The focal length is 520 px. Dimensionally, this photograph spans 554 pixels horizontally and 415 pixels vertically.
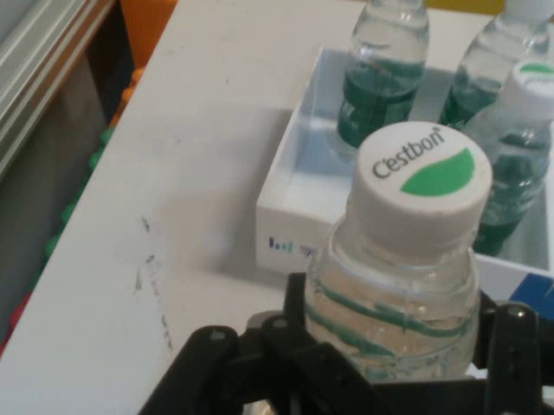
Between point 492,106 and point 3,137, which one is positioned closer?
point 492,106

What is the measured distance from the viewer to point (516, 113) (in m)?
0.289

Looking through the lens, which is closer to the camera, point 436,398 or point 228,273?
point 436,398

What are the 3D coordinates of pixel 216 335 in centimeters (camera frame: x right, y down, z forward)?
(-1.5, 3.2, 13.1)

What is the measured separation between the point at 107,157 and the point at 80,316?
0.160 metres

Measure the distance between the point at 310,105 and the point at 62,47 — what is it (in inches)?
14.22

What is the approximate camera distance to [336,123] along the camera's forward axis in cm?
51.9

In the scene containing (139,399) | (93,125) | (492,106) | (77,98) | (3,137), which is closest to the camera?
(492,106)

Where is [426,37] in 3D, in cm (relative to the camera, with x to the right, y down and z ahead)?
(11.0, -12.5, 38.9)

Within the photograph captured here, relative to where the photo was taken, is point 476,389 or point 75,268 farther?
point 75,268

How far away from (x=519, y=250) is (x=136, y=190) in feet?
1.021

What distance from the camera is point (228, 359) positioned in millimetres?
126

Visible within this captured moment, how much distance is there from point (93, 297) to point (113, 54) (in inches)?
28.78

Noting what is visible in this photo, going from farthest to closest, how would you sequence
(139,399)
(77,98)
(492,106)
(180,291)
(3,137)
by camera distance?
(77,98) > (3,137) > (180,291) > (139,399) > (492,106)

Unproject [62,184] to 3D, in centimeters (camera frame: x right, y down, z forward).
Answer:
(-36.4, -3.8, 89.4)

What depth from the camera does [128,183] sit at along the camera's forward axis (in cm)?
46.1

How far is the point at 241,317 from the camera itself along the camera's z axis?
1.257 feet

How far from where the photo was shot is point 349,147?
1.514 ft

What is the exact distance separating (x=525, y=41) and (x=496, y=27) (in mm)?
22

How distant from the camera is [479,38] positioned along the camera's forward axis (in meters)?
0.381

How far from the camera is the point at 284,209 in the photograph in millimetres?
347

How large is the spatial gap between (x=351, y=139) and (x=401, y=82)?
0.071m

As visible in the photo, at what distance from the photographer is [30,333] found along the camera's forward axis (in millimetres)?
369
